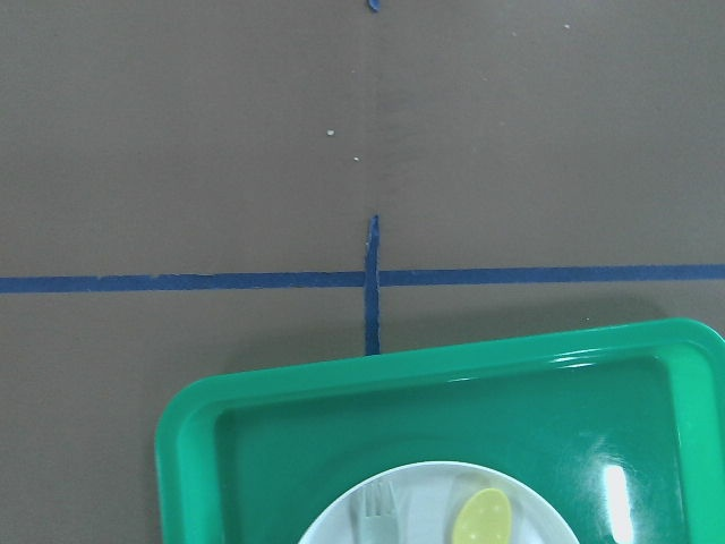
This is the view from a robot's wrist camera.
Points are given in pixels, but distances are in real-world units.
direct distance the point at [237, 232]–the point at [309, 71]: 111 millimetres
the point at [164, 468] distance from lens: 291 millimetres
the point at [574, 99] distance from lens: 334 millimetres
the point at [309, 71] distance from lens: 330 millimetres
